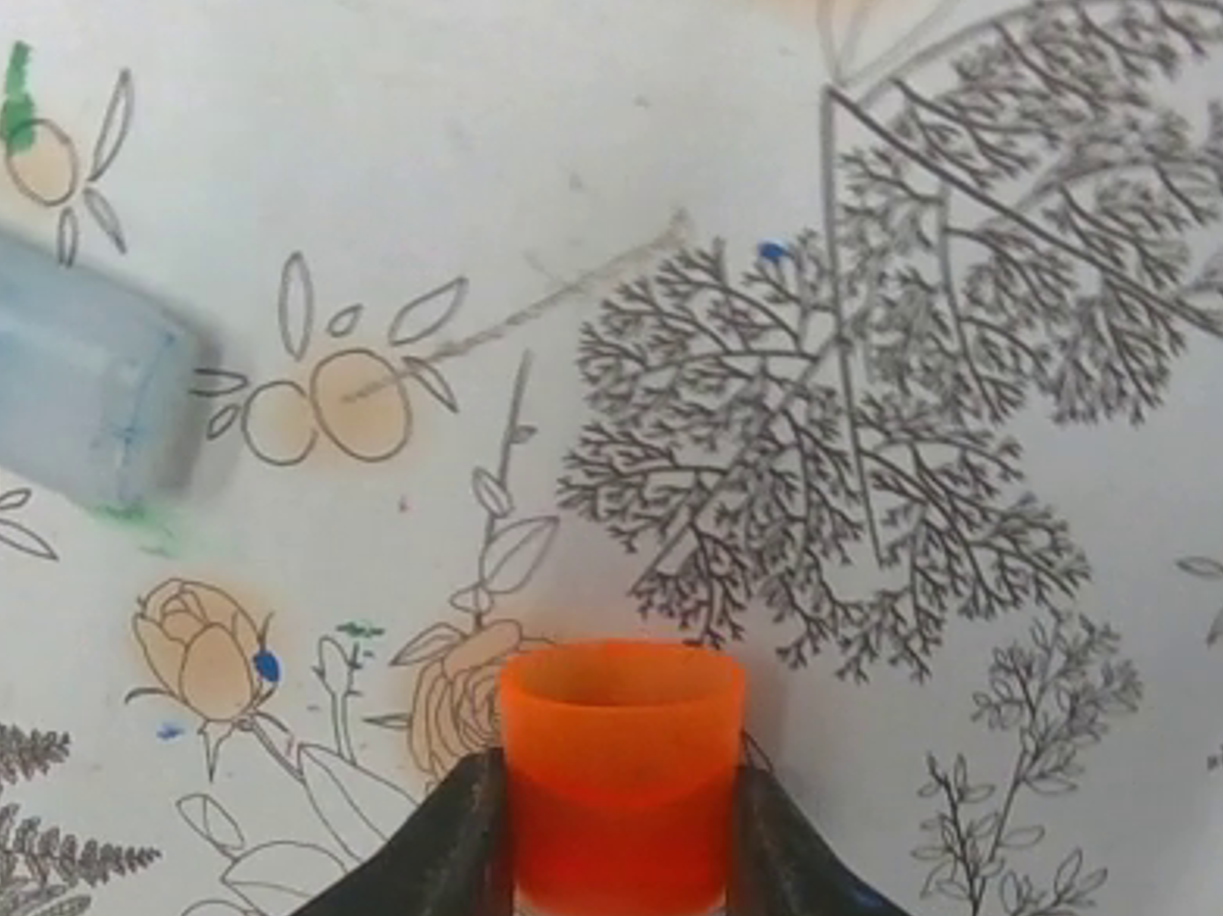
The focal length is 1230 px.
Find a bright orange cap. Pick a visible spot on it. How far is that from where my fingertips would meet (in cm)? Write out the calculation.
Where the fingertips would meet: pixel (621, 791), depth ≈ 14.9 cm
Bright orange cap: pixel (617, 726), depth ≈ 13.0 cm
Ahead = object depth - fingertip depth = 13.0 - 14.9 = -1.9 cm
Right of the fingertips ≈ 0.0 cm
Down from the fingertips ≈ -0.9 cm
Total distance = sqrt(ahead^2 + right^2 + down^2) = sqrt((-1.9)^2 + 0.0^2 + (-0.9)^2) = 2.1 cm
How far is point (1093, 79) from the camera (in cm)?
11.6
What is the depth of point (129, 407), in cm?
12.7
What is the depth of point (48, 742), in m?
0.160
